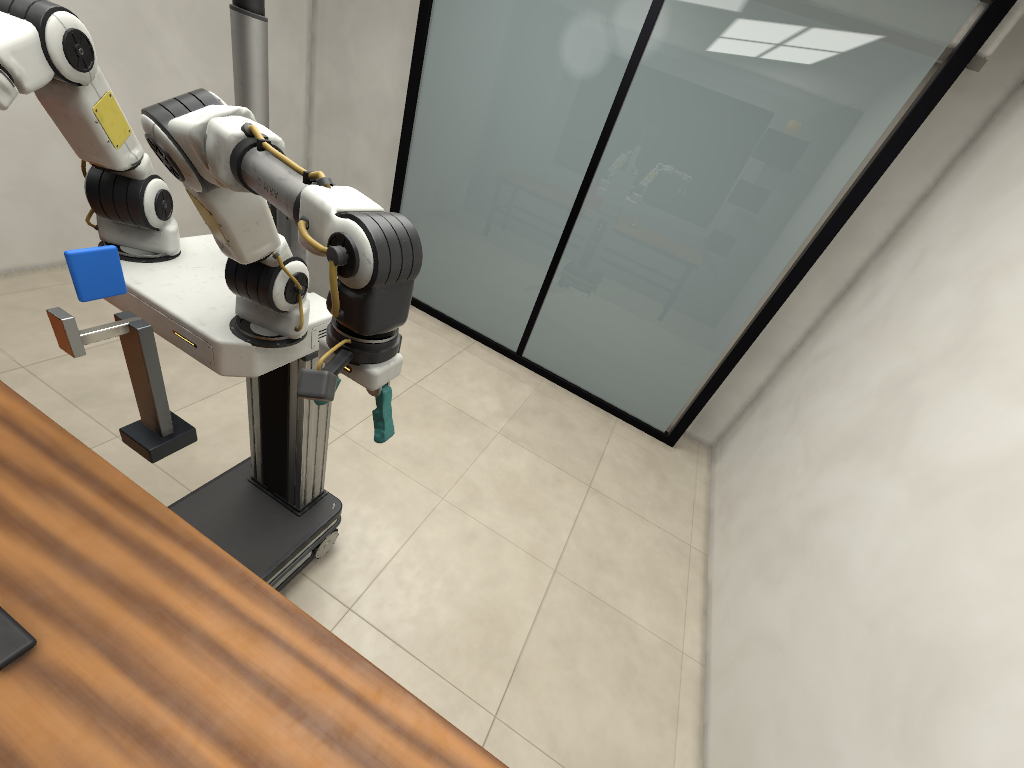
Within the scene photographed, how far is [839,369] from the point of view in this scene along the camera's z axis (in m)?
1.915

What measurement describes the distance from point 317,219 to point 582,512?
2.027 metres

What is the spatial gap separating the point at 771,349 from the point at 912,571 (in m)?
1.770

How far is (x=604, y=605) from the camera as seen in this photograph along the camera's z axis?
1757mm

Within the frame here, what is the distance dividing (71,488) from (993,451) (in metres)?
2.020

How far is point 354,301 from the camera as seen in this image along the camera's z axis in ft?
1.171

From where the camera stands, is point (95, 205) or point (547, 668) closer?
point (95, 205)

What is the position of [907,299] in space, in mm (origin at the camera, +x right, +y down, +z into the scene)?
(1640, -350, 1701)

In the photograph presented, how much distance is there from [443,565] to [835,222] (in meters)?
2.419

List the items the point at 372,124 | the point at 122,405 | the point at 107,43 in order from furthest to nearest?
1. the point at 372,124
2. the point at 107,43
3. the point at 122,405

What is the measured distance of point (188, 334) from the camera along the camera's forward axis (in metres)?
0.735

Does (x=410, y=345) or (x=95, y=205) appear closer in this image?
(x=95, y=205)

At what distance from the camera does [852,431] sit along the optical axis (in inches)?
62.48

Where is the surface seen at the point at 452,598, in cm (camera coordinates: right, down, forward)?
(-22.9, 82.5, 157.8)

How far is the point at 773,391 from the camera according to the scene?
2.495 metres

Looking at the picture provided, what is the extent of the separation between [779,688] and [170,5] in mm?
4119

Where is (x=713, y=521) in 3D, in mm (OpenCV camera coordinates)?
(1144, 781, 2329)

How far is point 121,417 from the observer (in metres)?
1.733

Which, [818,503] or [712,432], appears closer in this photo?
[818,503]

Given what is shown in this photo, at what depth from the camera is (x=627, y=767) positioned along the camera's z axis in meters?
1.332

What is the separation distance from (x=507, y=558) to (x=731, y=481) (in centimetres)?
143.9

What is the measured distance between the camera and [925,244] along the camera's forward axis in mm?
1789

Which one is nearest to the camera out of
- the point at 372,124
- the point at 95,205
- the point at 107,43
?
the point at 95,205
